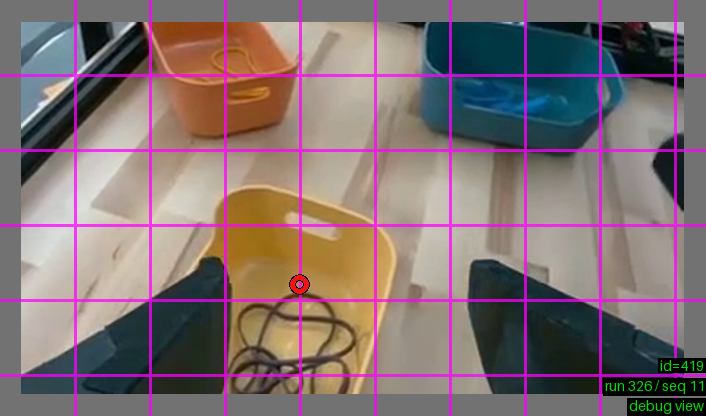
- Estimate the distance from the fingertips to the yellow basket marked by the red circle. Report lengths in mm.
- 232 millimeters
